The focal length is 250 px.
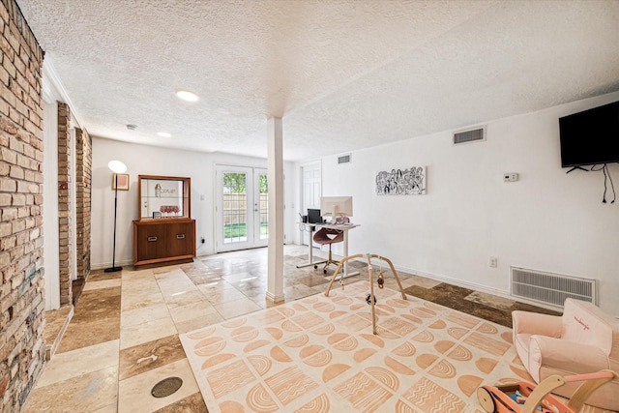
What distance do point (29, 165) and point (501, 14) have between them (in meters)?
3.17

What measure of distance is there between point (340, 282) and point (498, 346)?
1.93 metres

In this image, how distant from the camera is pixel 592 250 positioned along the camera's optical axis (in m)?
2.72

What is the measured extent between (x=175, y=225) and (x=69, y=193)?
1987 millimetres

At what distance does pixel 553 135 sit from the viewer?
2938 mm

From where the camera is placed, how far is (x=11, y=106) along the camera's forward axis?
1.45 meters

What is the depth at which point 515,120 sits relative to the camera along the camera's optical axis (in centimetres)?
320

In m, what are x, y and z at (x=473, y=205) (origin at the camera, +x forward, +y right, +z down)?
(3.62, 2.39, -0.01)

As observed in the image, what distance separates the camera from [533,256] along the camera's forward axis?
3.12m

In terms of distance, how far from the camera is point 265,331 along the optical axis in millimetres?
2434

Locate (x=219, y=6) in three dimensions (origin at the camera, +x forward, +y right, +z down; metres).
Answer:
(1.39, -0.51, -1.12)

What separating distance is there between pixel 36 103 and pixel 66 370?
78.7 inches

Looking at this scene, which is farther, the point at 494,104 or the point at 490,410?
the point at 494,104

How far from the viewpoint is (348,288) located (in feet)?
11.9

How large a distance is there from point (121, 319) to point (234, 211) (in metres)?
3.77

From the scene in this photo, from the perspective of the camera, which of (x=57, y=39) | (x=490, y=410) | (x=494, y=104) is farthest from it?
(x=494, y=104)

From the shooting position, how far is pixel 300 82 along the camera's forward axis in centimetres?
230

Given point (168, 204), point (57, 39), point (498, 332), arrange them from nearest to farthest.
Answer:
point (57, 39) < point (498, 332) < point (168, 204)

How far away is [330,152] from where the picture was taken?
5.70 metres

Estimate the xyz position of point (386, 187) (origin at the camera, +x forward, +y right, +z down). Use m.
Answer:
(4.78, 1.48, -0.37)

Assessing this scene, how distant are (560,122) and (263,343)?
3.92 meters

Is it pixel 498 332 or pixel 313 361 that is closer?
pixel 313 361

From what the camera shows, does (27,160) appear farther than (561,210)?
No
